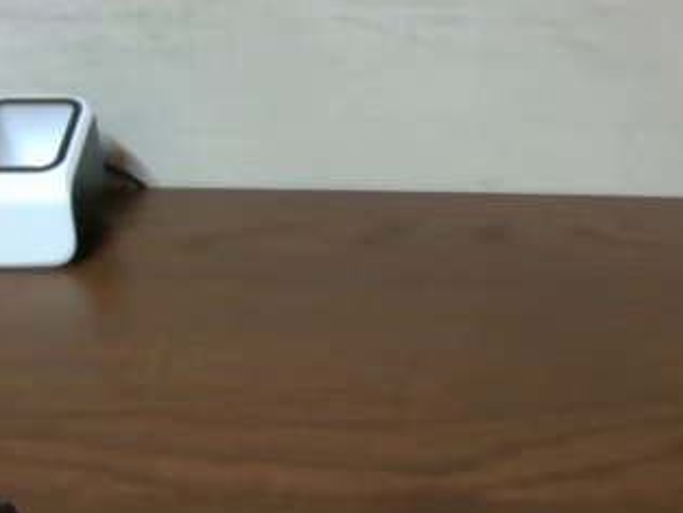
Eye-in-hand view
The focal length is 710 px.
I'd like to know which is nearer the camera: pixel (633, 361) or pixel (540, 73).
Pixel (633, 361), by the look of it.
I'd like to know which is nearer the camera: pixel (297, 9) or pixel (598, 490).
Pixel (598, 490), by the look of it.
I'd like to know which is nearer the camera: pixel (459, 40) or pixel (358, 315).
Pixel (358, 315), by the look of it.
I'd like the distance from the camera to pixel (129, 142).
It's about 614mm away.
